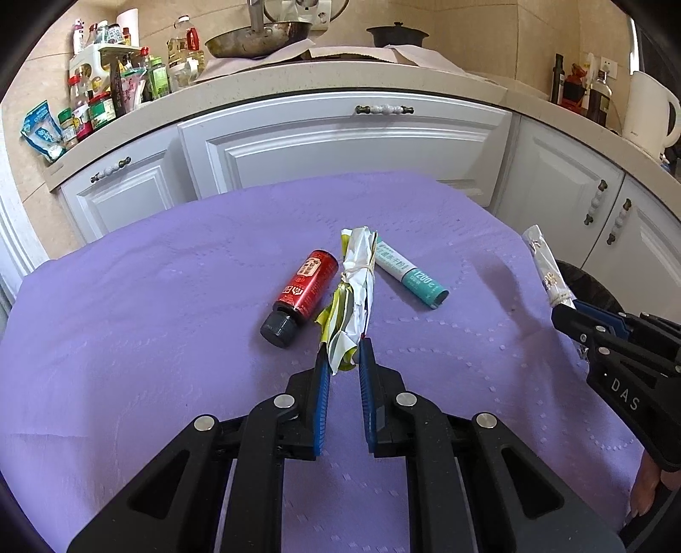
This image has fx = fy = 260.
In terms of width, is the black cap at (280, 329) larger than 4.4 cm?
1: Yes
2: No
2
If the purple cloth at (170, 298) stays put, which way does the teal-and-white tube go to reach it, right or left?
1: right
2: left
2
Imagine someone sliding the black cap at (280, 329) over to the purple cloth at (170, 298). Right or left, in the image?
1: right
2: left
2
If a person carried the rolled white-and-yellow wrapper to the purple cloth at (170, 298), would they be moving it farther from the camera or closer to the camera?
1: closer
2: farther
2
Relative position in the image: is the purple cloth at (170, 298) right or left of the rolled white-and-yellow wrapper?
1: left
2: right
1
